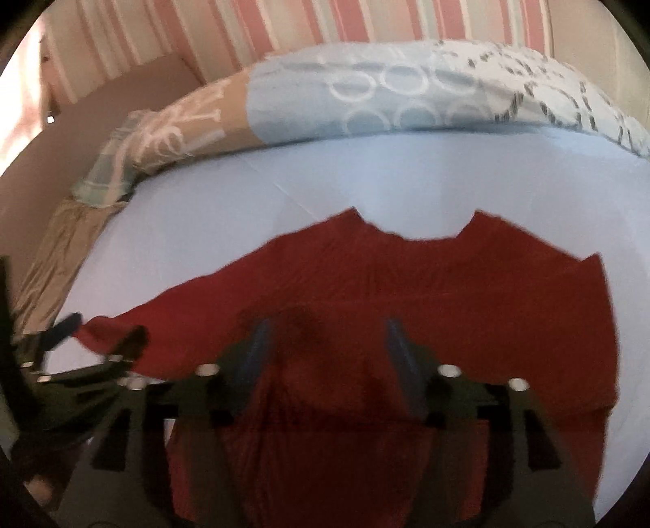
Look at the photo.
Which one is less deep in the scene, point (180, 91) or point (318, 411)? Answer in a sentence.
The nearer one is point (318, 411).

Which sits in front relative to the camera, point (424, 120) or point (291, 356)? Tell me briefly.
Point (291, 356), by the look of it.

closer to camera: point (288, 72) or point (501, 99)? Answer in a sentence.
Point (501, 99) is nearer the lens.

